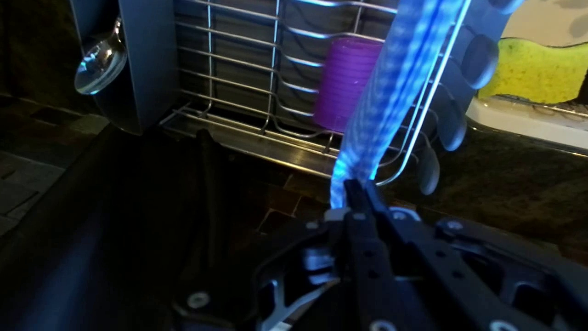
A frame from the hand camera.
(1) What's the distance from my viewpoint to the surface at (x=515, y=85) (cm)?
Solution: Roughly 43.7cm.
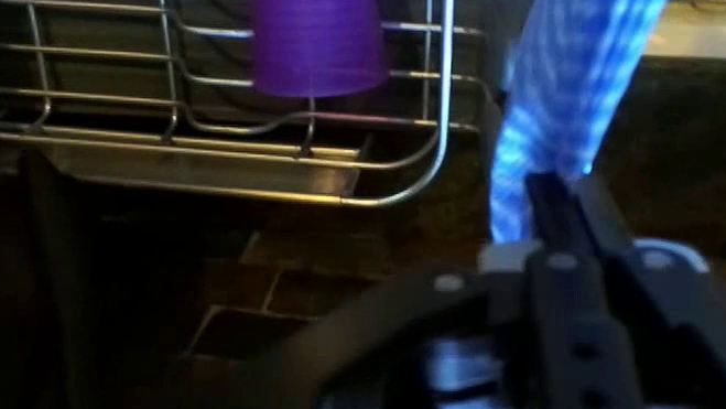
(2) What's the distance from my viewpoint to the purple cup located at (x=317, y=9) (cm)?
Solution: Roughly 40.5cm.
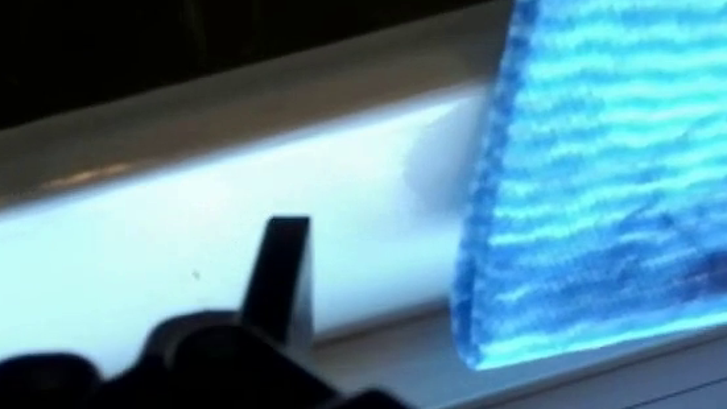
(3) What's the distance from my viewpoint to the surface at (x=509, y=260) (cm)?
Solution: Roughly 18.5cm.
